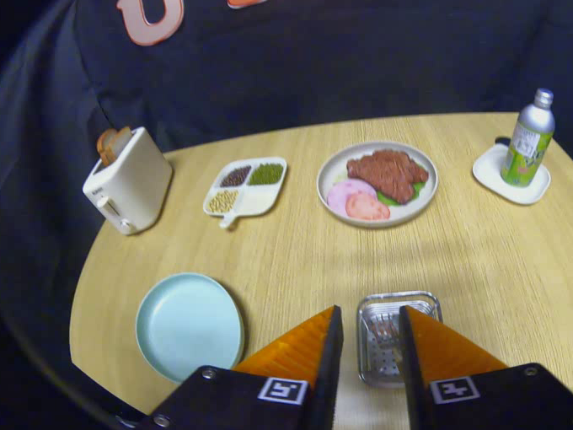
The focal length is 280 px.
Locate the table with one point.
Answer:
(516, 265)

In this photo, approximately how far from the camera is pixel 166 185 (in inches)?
27.20

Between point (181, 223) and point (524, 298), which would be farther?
point (181, 223)

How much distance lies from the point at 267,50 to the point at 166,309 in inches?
26.40

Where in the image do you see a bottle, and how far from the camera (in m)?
(528, 138), 0.283 m

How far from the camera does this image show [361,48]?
0.509m

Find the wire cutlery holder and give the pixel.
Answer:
(390,339)

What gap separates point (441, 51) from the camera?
1.458ft

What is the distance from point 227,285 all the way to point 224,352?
124mm

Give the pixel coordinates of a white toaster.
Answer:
(127, 180)

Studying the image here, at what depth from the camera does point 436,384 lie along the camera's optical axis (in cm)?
6.0

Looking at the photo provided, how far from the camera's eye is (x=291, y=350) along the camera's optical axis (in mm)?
104

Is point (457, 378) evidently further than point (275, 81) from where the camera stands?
No

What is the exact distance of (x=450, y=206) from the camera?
382 millimetres

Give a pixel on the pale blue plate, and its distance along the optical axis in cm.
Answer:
(189, 325), 38.0 cm

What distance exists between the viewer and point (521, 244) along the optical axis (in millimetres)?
291

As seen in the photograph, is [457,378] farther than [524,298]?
No

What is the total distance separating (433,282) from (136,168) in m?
0.633

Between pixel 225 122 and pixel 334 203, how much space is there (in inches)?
22.40

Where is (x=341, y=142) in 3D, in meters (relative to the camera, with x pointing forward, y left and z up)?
(0.600, -0.120, 0.188)

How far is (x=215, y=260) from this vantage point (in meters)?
0.469

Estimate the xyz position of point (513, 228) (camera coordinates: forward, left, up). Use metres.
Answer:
(0.312, -0.335, -0.031)
